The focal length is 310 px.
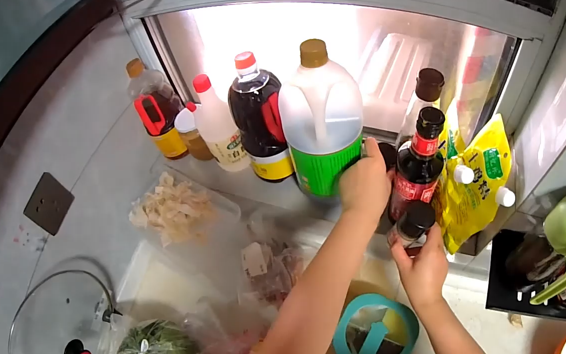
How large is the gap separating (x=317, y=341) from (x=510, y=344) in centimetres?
47.2

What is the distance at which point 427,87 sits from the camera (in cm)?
34.4

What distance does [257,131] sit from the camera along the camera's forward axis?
516 mm

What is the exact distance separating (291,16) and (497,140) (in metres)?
2.08

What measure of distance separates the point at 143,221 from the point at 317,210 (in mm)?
353

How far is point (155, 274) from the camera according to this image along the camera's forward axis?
2.471 ft

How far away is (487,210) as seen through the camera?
1.118ft

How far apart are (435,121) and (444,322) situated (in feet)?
0.87

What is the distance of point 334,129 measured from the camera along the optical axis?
42.1cm

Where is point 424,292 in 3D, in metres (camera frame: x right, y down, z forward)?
(0.194, 0.162, 0.377)

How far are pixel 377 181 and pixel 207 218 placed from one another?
0.32 m

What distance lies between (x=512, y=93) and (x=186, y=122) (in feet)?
1.91

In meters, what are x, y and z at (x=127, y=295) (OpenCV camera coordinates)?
(-0.421, 0.285, 0.683)

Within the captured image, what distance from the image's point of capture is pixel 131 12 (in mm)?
507

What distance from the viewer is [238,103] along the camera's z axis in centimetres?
47.9

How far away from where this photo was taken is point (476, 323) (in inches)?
19.37

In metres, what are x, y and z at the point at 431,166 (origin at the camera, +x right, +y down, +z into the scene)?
(0.194, -0.015, 0.373)

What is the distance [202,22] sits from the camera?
2.22m
